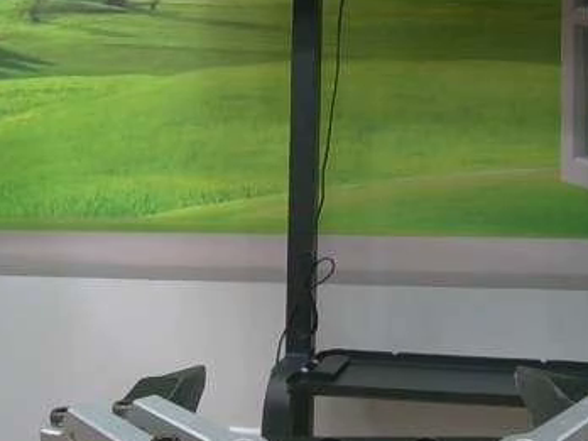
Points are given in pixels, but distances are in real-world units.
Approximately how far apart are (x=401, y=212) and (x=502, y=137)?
20.9cm

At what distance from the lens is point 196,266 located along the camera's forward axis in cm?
118.8

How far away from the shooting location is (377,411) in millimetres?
1111

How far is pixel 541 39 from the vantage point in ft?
3.546

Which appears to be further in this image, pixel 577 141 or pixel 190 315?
pixel 190 315

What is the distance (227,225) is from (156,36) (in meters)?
0.368

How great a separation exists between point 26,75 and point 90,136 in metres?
0.175

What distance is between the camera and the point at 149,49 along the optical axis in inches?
47.90

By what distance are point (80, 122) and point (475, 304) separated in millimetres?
780

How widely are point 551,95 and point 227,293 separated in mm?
647

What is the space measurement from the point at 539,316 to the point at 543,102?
0.356 metres

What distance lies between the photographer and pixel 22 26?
1267 mm

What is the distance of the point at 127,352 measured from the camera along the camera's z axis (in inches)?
47.71

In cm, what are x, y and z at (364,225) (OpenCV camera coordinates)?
(12.1, 0.9, 113.1)

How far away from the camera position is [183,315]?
3.910 ft

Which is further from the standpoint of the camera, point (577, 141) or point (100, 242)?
point (100, 242)

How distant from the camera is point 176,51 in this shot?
1.206 meters

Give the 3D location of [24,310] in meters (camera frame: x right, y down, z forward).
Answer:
(-0.499, 0.167, 1.253)

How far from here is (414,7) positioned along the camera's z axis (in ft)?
3.686

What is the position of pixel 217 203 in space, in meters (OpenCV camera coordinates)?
(-0.135, -0.029, 1.184)
